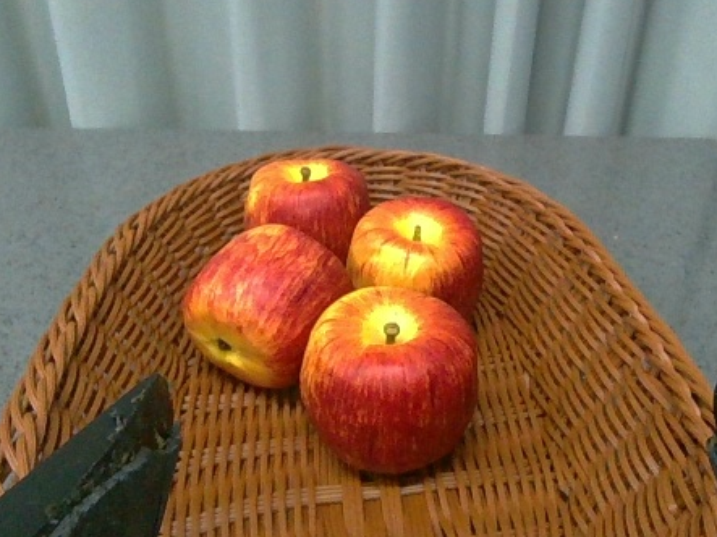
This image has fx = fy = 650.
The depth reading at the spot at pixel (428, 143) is 62.4 centimeters.
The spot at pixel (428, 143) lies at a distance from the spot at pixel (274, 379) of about 39.6 centimeters.
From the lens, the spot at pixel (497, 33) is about 58.9 centimeters away.
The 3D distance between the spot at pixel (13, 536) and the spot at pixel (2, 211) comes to 48.0 centimeters.
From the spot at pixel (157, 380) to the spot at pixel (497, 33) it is 57.3 centimeters.
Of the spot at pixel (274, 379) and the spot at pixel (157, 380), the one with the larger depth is the spot at pixel (274, 379).
